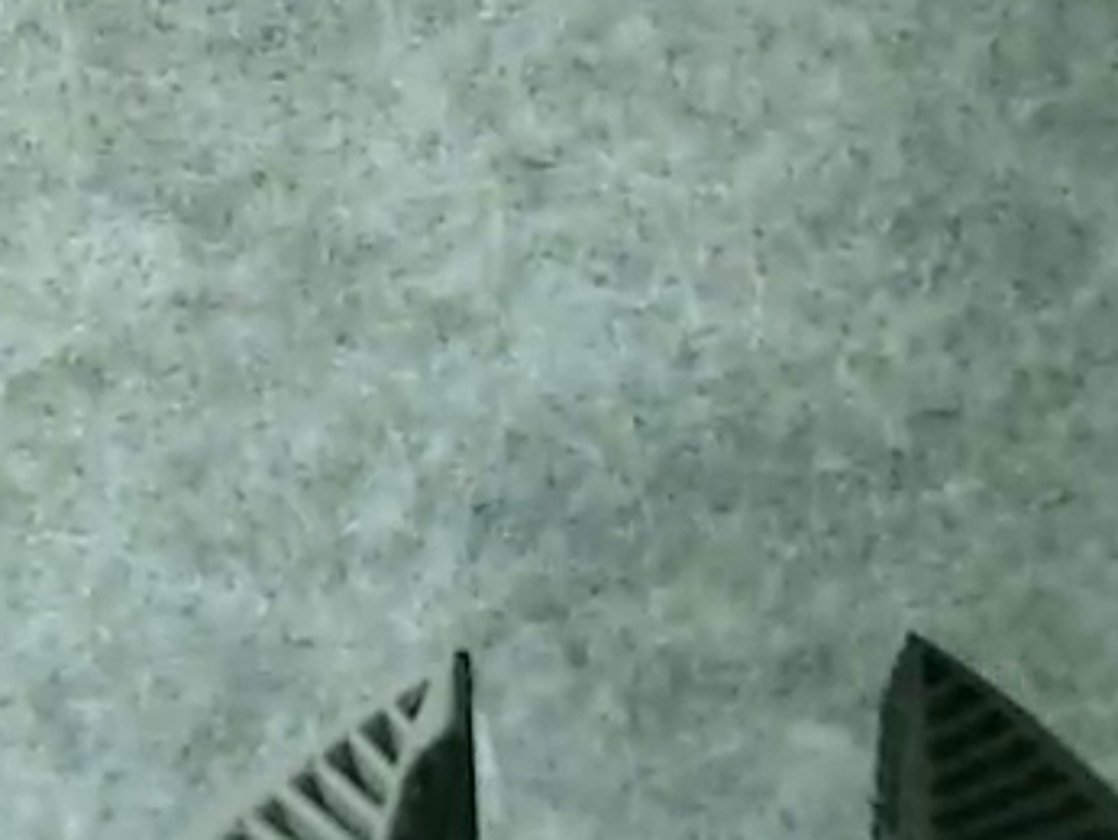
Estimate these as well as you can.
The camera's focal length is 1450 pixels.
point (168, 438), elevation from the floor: 0.0 cm
